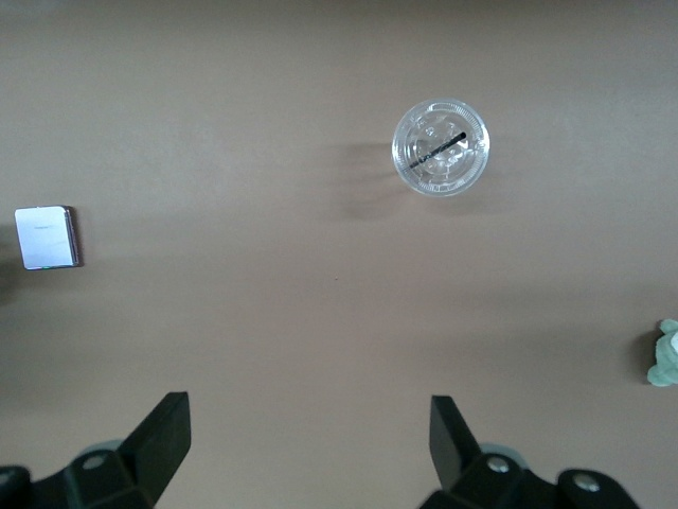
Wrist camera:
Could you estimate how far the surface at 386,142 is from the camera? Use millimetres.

550

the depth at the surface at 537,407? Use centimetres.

58.5

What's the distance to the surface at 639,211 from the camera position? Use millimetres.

547

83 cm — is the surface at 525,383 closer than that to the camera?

yes

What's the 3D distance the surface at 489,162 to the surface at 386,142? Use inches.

5.6

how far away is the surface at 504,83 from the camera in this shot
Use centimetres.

53.5

